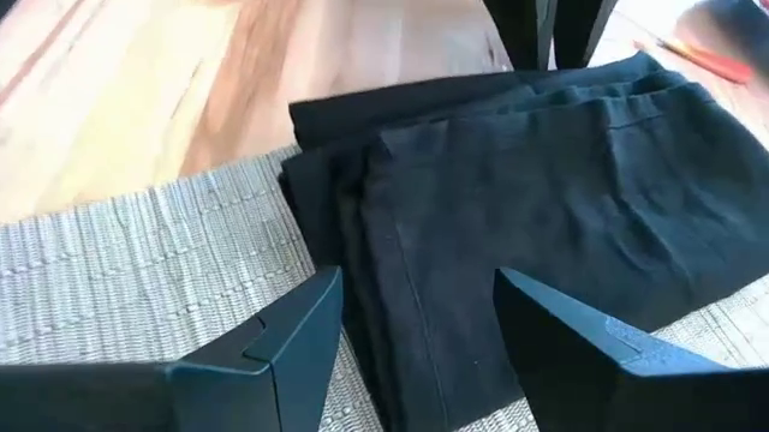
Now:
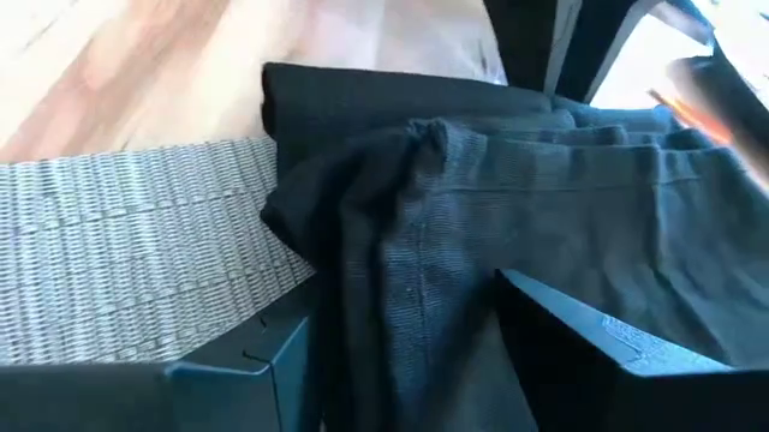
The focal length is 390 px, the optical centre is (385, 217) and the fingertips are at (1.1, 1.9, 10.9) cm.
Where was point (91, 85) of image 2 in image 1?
[214, 131]
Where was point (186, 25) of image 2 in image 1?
[265, 77]
